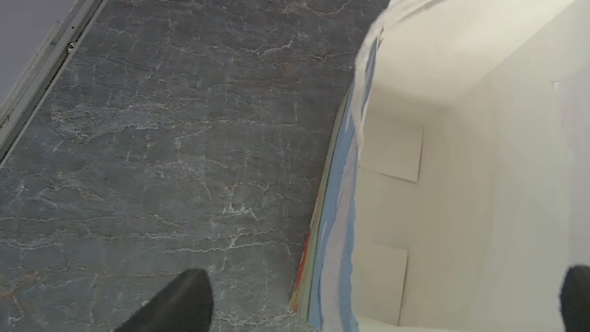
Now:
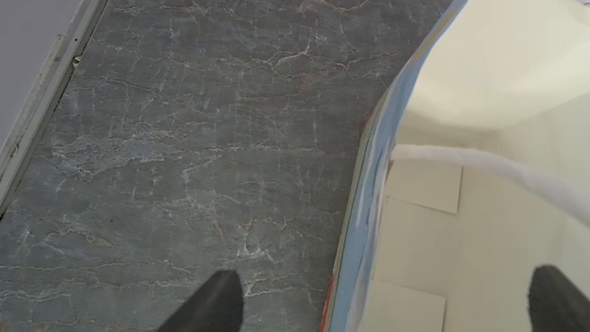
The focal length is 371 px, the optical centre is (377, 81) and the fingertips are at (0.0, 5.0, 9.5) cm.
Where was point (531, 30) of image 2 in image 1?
out of view
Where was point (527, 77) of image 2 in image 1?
[468, 35]
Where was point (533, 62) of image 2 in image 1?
[471, 19]
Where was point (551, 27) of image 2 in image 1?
out of view
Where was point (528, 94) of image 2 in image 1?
[471, 54]
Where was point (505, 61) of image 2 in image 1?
[453, 20]
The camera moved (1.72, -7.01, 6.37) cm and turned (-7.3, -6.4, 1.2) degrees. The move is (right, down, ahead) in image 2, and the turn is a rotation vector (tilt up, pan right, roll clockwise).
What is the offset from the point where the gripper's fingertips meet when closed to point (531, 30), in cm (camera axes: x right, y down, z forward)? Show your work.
In image 1: out of view, so can't triangulate
Estimated depth ≈ 16.3 cm
Right of the camera = (x - centre x) × depth / focal length = (531 - 377) × 16.3 / 371 = 6.8 cm
Down from the camera = (y - centre y) × depth / focal length = (30 - 81) × 16.3 / 371 = -2.2 cm
Offset = (right, down, depth) - fingertips = (6.8, -2.2, 16.3) - (0.0, 5.0, 9.5) = (6.8, -7.2, 6.8) cm
Between the fingers? no
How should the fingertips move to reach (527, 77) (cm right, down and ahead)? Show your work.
In image 1: (468, 35)
Lens distortion: small
Corrected for the turn = (468, 35) rotated by (7.3, 6.4, -1.2) degrees = (515, -19)
Parallax in y = -19 - 77 = -96 px
Pixels from centre = -19 - 81 = -100 px
Depth = (focal length × move down - pixels from centre × move ahead) / parallax = (371 × (-7.01) - (-100) × 6.37) / (-96) = (-2600.71 - (-637)) / (-96) = -1963.71 / (-96) = 20.5 cm
Right of the camera = (x - centre x) × depth / focal length = (527 - 377) × 20.5 / 371 = 8.3 cm
Down from the camera = (y - centre y) × depth / focal length = (77 - 81) × 20.5 / 371 = -0.2 cm
Offset = (right, down, depth) - fingertips = (8.3, -0.2, 20.5) - (0.0, 5.0, 9.5) = (8.3, -5.2, 11.0) cm
Between the fingers? no
